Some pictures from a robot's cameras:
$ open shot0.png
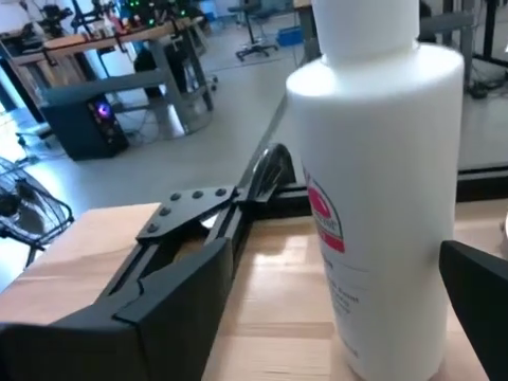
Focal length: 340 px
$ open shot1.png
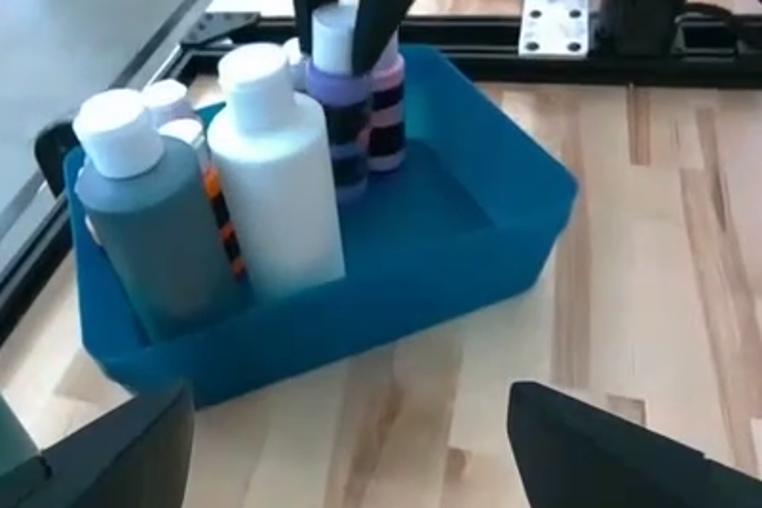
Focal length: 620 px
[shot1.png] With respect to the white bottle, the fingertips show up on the right side of the frame.
